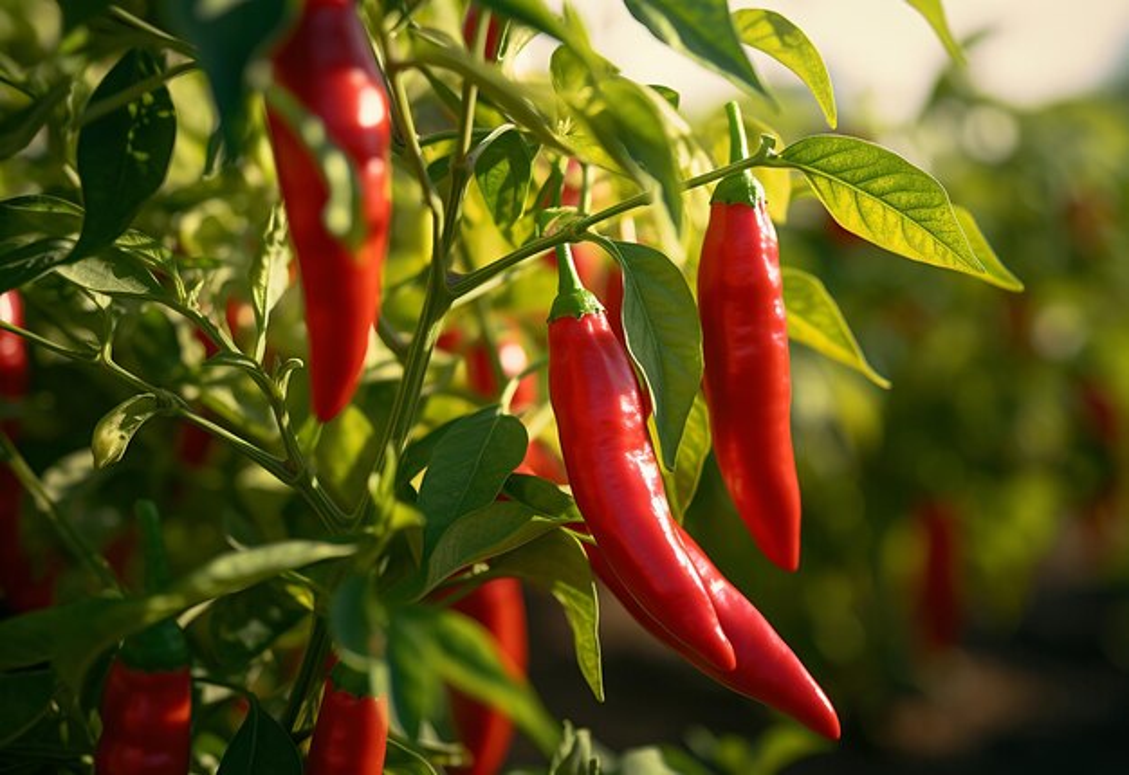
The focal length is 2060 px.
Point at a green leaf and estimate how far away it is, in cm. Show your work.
Pixel: (662, 337)
Edges: (644, 246), (673, 465)
Apparent size = √((673 - 644)² + (465 - 246)²) = 221 px
Actual size ≈ 5.7 cm
Distance from the camera = focal length × actual size / apparent size = 2060 × 5.7 / 221 = 53.1 cm
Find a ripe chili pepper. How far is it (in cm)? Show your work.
Pixel: (749, 359)
Edges: (727, 107), (778, 565)
Apparent size = √((778 - 727)² + (565 - 107)²) = 461 px
Actual size ≈ 12.8 cm
Distance from the camera = focal length × actual size / apparent size = 2060 × 12.8 / 461 = 57.2 cm
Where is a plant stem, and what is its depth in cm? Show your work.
Pixel: (592, 220)
Edges: (451, 285), (769, 148)
Apparent size = √((769 - 451)² + (285 - 148)²) = 346 px
Actual size ≈ 9.0 cm
Distance from the camera = focal length × actual size / apparent size = 2060 × 9.0 / 346 = 53.6 cm
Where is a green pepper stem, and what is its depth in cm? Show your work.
Pixel: (736, 154)
Edges: (734, 101), (740, 202)
Apparent size = √((740 - 734)² + (202 - 101)²) = 101 px
Actual size ≈ 2.8 cm
Distance from the camera = focal length × actual size / apparent size = 2060 × 2.8 / 101 = 57.1 cm
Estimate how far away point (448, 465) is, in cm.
53.1
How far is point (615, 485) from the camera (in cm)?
53.8
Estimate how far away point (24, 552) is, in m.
0.701
